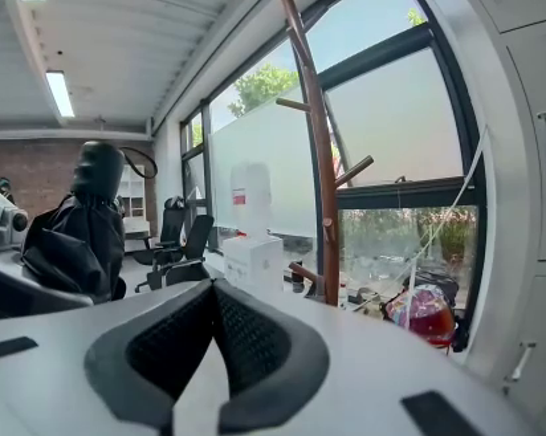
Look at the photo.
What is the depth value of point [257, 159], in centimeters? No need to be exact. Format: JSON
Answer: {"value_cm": 190}
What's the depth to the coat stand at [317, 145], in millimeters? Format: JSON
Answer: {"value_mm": 416}
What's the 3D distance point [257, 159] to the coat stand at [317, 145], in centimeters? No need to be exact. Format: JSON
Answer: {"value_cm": 156}
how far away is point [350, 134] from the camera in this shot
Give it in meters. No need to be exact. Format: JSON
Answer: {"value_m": 1.30}
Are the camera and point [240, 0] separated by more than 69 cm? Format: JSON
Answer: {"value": true}
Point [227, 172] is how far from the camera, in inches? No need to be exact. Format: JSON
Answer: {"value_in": 91}
